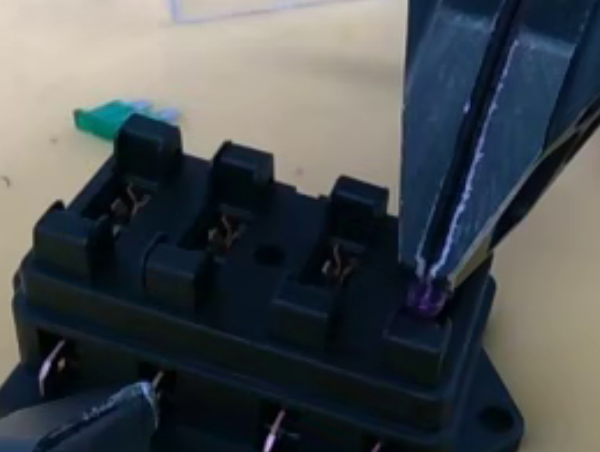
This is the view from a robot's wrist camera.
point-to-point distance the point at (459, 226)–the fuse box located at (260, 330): 34 mm
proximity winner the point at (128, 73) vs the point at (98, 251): the point at (98, 251)
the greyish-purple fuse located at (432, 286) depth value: 117 mm
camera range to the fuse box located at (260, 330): 126 mm
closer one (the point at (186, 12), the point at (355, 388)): the point at (355, 388)
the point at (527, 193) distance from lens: 110 mm
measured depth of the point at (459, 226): 108 mm
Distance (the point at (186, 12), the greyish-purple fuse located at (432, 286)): 187 mm
